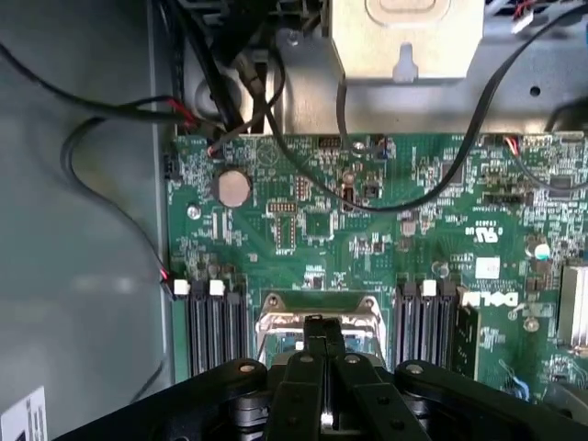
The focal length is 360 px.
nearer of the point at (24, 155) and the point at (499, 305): point at (24, 155)
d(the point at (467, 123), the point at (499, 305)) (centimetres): 11
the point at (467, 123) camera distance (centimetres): 21
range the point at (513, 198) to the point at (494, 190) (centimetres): 1
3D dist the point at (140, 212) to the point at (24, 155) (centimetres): 8
